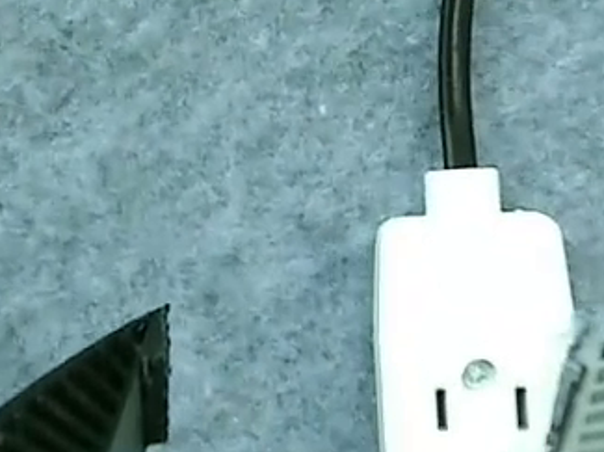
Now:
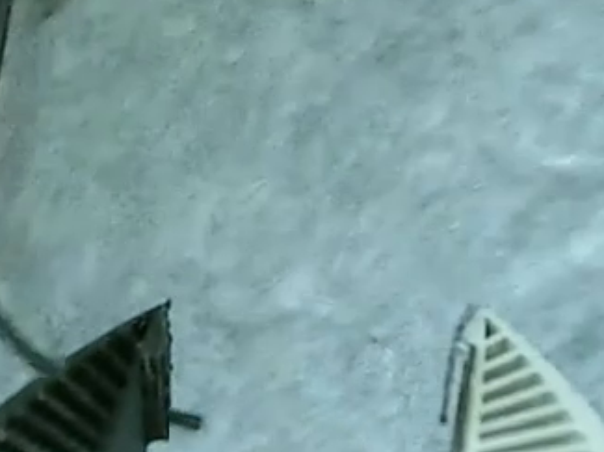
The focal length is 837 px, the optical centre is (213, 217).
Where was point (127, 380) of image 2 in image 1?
on the gripper
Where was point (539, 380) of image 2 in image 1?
on the gripper
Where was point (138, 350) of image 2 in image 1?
on the gripper
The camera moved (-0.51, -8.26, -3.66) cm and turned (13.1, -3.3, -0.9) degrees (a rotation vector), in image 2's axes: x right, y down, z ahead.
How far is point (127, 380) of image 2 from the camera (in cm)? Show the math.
Match in image 1: it moves with the camera, so can't triangulate
Depth ~ 11.2 cm
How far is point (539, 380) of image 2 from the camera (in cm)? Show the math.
Match in image 1: it moves with the camera, so can't triangulate
Depth ~ 10.8 cm
